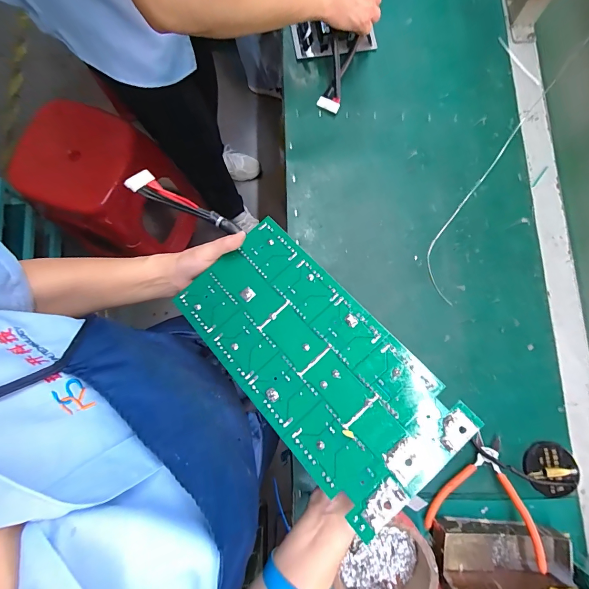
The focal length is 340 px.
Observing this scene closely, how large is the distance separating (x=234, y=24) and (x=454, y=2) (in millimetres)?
476

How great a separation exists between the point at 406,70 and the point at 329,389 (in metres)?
0.562

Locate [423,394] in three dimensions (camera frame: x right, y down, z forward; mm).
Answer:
(115, 89, 299)

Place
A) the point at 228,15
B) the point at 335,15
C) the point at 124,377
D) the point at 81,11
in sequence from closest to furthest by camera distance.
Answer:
the point at 124,377 < the point at 228,15 < the point at 335,15 < the point at 81,11

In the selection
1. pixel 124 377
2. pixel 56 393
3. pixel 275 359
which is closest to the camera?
pixel 56 393

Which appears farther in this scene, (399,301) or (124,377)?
(399,301)

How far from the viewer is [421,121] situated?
55.3cm

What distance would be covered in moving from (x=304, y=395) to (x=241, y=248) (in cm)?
16.7

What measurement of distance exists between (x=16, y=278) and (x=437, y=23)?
756 millimetres

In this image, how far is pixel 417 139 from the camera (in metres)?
0.549

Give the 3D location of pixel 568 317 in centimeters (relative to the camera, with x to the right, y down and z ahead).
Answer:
(40.9, 3.5, 50.2)

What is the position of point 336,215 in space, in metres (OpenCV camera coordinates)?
(0.066, -0.126, 0.533)

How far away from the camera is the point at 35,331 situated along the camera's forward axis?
0.788 ft

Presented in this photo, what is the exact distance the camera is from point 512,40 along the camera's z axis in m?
0.581

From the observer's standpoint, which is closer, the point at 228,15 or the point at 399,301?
the point at 228,15

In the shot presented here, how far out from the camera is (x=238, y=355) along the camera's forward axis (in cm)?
33.4

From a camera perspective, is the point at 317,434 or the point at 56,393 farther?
the point at 317,434

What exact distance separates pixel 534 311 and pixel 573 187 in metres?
0.251

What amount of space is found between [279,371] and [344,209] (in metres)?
0.311

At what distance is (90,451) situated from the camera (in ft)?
0.663

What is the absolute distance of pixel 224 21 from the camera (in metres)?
0.378

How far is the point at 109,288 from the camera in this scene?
370mm

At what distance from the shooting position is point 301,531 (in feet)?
1.064
